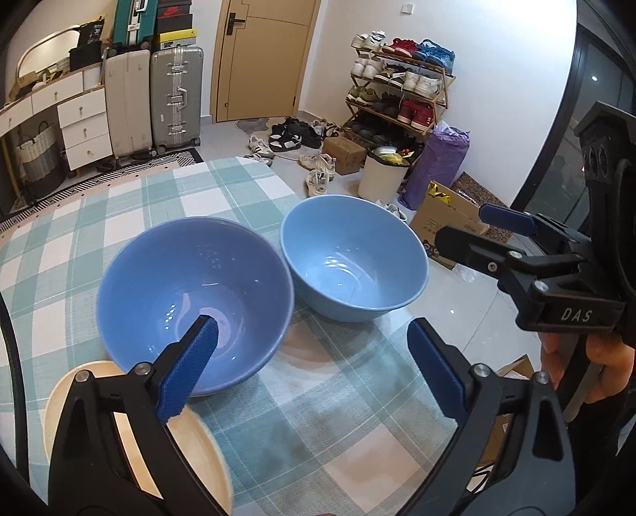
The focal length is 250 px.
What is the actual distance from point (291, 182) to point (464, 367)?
1677mm

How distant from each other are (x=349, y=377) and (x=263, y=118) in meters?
3.131

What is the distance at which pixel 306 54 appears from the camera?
2.307 metres

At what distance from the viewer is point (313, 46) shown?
224.5 centimetres

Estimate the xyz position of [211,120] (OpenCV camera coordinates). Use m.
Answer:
(-1.148, -1.494, 2.387)

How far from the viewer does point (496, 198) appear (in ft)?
4.721

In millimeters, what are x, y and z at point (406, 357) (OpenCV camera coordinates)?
(141, 158, 307)

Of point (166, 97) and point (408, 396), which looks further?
point (166, 97)

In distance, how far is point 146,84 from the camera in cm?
121.5

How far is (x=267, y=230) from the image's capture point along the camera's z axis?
0.458m

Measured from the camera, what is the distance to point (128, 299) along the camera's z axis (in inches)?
8.60

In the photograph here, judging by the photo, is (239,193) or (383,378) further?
(239,193)

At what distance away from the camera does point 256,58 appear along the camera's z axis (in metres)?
2.073

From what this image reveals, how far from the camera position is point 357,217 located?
388 millimetres

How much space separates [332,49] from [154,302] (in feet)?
9.935

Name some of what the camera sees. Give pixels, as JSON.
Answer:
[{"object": "cream plate", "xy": [199, 445]}]

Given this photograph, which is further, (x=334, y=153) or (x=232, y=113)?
(x=232, y=113)

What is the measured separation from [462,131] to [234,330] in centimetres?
209.2
